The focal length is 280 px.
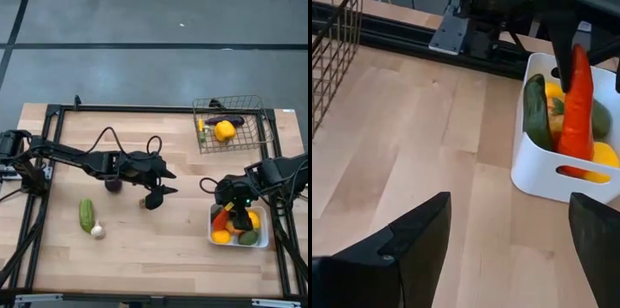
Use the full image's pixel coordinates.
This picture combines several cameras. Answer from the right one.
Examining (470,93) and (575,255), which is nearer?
(575,255)

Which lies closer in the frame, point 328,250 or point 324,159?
point 328,250

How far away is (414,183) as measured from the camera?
1.025ft

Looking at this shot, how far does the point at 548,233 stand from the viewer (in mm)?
296

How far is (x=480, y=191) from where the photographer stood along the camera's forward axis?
318 millimetres

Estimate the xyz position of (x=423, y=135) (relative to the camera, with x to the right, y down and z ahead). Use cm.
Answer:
(-5.4, -2.4, 36.2)

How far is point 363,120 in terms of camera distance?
363mm

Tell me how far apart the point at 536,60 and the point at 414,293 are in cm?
37.7

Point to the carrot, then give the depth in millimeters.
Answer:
(576, 102), 260 millimeters

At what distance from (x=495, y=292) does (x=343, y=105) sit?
0.296 metres

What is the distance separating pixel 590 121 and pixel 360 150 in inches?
10.15

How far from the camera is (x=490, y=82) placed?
1.522 ft

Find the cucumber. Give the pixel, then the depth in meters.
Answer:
(536, 111), 0.300 meters

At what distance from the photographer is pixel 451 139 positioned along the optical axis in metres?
0.364

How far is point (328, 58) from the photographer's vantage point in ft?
1.430

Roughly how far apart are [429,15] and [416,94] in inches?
10.18

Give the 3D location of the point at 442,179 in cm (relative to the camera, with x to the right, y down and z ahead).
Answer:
(-2.7, 2.9, 32.2)

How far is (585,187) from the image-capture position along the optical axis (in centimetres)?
28.8

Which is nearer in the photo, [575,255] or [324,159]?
[575,255]
